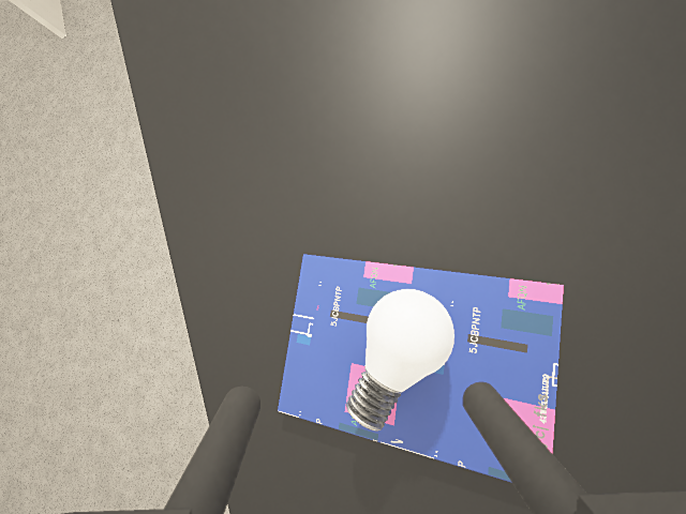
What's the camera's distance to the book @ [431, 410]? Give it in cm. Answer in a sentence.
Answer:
The camera's distance to the book @ [431, 410] comes out to 18 centimeters.
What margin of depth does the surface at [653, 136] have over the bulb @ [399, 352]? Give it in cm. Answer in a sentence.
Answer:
Seen from the camera, the surface at [653, 136] lies further off than the bulb @ [399, 352] by about 3 centimeters.
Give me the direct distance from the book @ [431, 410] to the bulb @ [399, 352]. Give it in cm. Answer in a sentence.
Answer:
Going straight from the book @ [431, 410] to the bulb @ [399, 352] covers 7 centimeters.
